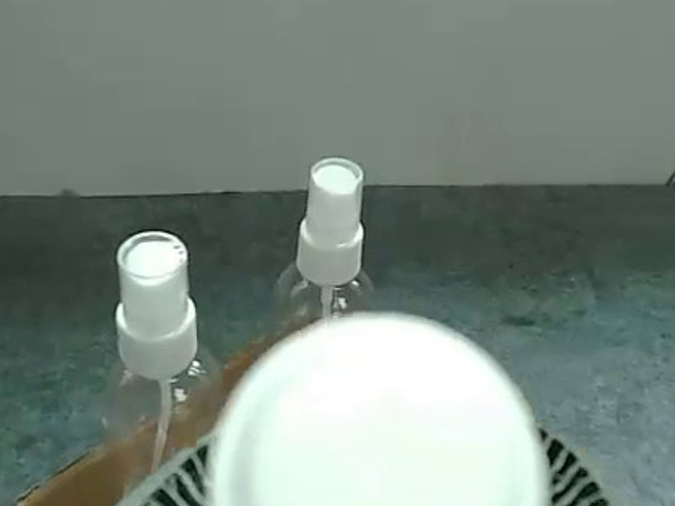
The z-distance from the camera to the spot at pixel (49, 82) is 410 millimeters.
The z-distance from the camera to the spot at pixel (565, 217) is 488 millimeters.
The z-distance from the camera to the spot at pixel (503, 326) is 400 millimeters.
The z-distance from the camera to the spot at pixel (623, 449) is 340 millimeters.
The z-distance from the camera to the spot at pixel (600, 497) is 92 millimeters.
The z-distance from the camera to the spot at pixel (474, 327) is 396 millimeters.
